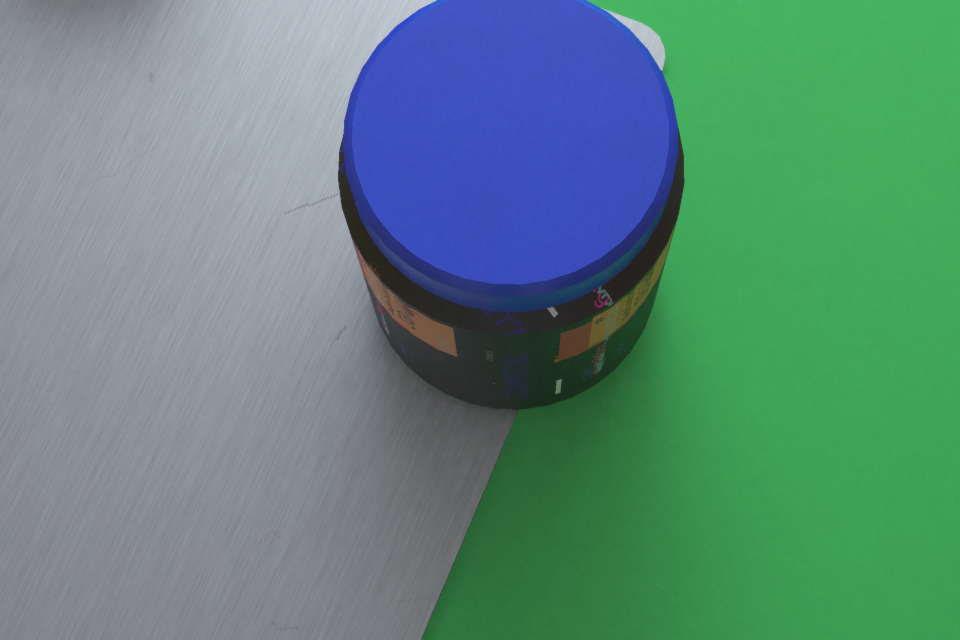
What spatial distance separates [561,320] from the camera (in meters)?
0.34

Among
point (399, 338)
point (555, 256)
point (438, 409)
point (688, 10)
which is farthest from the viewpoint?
point (688, 10)

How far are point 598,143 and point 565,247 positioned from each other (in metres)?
0.02

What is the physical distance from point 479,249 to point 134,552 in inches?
5.54

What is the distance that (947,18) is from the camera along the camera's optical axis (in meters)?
0.45

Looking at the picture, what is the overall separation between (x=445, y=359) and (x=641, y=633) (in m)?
0.09

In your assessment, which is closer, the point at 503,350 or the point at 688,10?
the point at 503,350

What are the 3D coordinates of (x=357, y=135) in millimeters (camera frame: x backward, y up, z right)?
(-335, 37, -25)

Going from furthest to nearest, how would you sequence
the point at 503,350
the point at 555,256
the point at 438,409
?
the point at 438,409, the point at 503,350, the point at 555,256

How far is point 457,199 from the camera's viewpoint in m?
0.33

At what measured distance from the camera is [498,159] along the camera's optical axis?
33.3cm

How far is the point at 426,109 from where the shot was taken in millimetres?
336

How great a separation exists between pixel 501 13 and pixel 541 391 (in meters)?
0.10

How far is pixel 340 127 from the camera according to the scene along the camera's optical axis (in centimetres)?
44.1

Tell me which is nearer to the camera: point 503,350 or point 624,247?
point 624,247

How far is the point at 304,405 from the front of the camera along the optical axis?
42.1 cm

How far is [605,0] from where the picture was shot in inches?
17.80

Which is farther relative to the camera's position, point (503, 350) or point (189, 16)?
point (189, 16)

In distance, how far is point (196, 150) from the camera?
1.446 feet

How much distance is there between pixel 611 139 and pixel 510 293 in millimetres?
38

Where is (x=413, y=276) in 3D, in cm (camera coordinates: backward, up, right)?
(-33.5, 0.9, -1.3)

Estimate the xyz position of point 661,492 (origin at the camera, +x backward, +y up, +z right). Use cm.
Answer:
(-41.6, -4.3, 4.6)

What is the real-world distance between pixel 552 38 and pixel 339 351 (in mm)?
119
